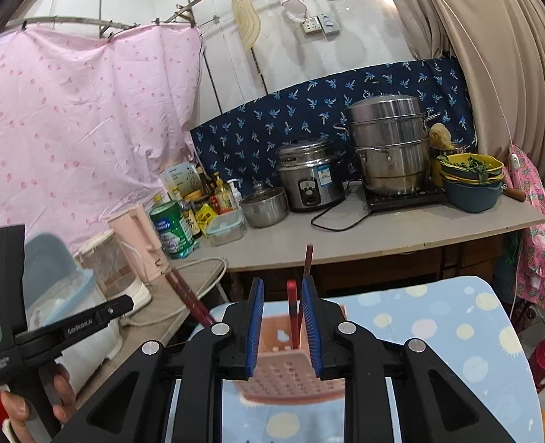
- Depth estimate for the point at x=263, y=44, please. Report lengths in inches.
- It's about 38 inches away.
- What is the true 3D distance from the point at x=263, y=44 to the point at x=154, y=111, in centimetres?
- I'd say 66 centimetres.
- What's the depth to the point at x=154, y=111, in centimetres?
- Roughly 91 centimetres from the viewpoint.
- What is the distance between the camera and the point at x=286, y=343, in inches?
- It's about 12 inches away.
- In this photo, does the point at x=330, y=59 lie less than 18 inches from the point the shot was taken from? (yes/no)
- no
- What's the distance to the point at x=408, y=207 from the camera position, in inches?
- Looks like 27 inches.
